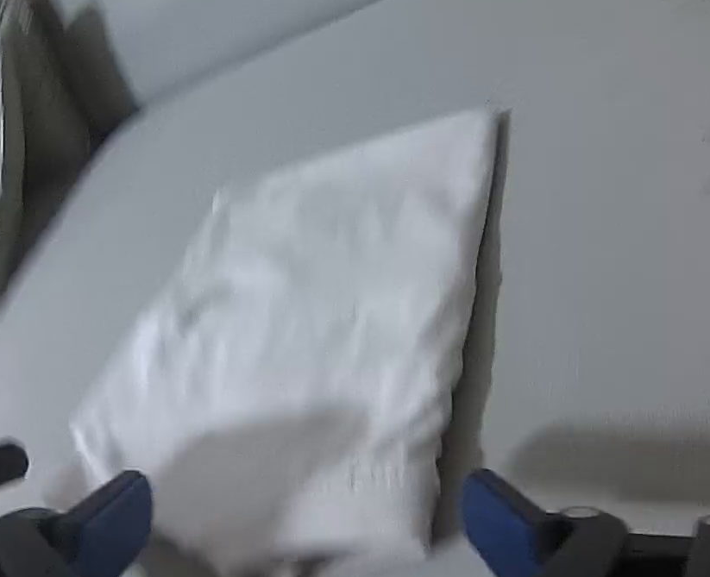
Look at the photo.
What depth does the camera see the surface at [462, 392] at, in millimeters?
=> 261 millimeters
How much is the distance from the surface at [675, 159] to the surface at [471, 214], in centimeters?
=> 11.0 centimeters
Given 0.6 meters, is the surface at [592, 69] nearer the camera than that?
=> yes
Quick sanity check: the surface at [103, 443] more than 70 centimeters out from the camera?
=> no
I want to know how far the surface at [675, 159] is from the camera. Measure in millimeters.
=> 278 millimeters
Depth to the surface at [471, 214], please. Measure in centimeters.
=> 33.1 centimeters
